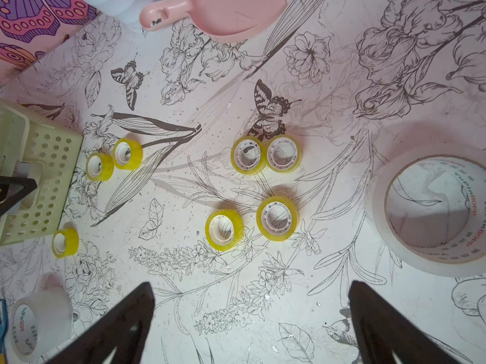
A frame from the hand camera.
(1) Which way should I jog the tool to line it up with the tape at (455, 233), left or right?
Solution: right
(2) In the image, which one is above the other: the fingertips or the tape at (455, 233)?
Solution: the tape at (455, 233)
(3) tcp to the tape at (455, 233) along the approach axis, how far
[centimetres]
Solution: 9.1 cm
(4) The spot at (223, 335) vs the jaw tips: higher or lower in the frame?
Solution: lower
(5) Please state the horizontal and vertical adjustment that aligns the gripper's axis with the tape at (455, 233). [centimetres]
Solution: right 19.1 cm / down 4.1 cm
